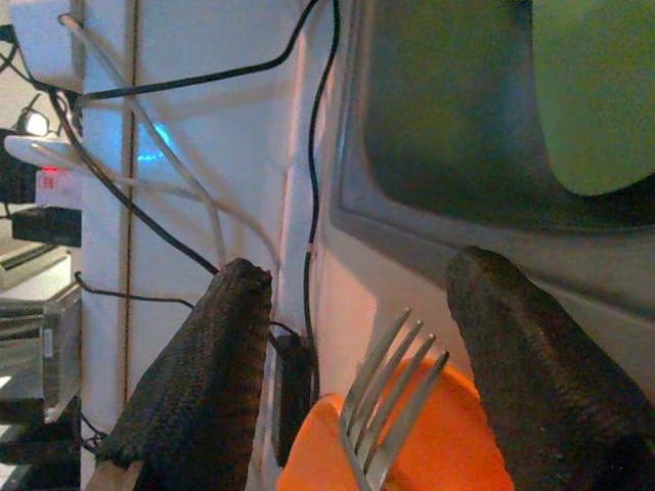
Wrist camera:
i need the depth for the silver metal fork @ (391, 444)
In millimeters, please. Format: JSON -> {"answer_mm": 136}
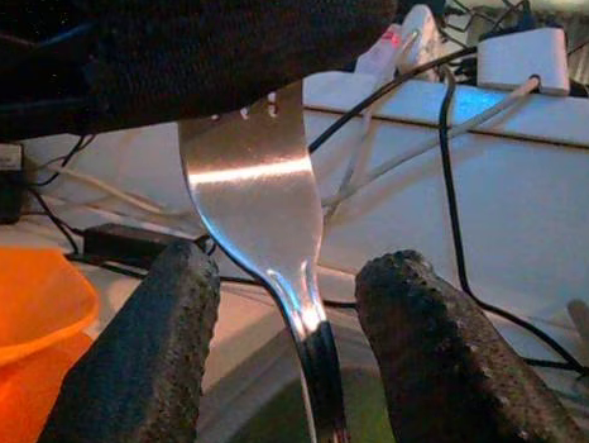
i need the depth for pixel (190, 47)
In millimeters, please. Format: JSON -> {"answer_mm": 80}
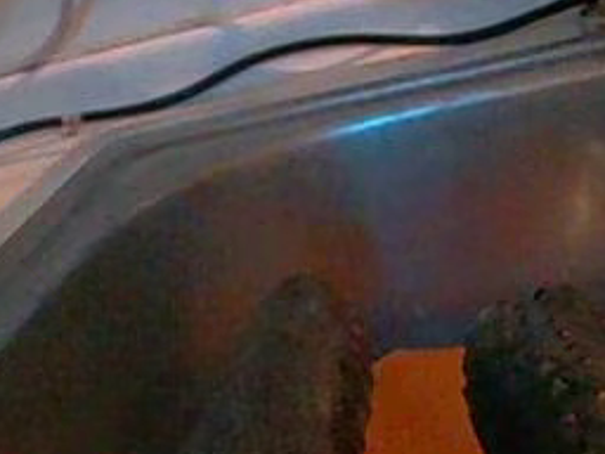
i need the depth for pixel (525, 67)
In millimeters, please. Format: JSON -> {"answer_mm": 426}
